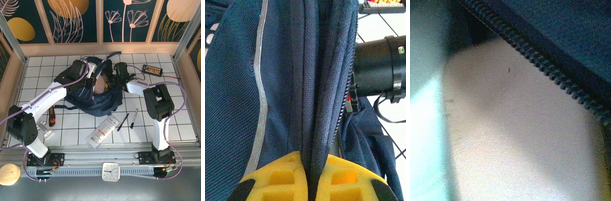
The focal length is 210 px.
1. Do you know how far the fingertips are from the pink pencil case at <516, 136>?
0.7in
